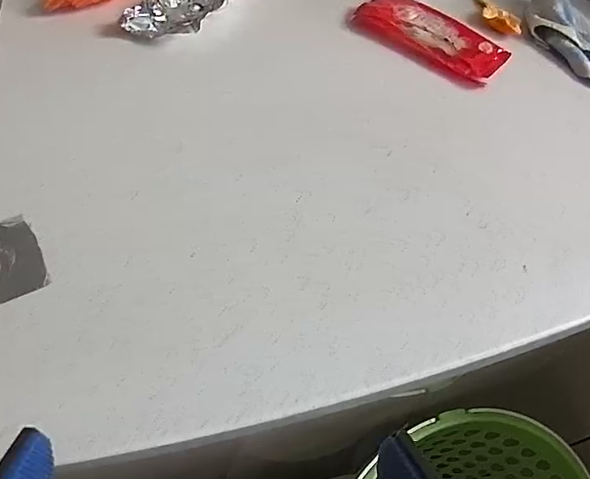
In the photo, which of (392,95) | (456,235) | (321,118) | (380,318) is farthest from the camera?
(392,95)

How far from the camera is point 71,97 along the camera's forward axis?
0.278 m

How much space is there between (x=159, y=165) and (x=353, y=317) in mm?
126

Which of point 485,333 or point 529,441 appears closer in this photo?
point 485,333

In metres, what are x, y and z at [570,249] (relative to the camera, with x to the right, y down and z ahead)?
(0.165, 0.000, 0.265)

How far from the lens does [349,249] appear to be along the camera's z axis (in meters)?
0.237

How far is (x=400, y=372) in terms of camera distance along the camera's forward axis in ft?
0.674

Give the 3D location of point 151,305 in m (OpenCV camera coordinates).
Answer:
(-0.062, 0.028, 0.206)

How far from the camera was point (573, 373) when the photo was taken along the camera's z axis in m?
0.385

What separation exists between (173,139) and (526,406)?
0.415m

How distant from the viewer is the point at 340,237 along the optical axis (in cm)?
24.1

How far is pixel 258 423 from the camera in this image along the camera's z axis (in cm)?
18.4

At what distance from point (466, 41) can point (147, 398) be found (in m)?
0.358

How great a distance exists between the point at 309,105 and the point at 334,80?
1.35 inches

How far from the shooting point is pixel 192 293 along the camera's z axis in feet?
0.696

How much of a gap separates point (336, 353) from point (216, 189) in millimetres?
102

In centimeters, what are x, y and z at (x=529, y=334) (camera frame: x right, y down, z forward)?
(11.9, 4.3, 22.7)

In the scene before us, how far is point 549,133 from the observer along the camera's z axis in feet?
1.070

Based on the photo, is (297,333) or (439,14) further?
(439,14)

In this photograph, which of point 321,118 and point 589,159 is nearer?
point 321,118

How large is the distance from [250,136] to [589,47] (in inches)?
14.08

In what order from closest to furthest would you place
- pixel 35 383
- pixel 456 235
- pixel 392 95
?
pixel 35 383 → pixel 456 235 → pixel 392 95

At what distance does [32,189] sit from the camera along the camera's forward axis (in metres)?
0.234
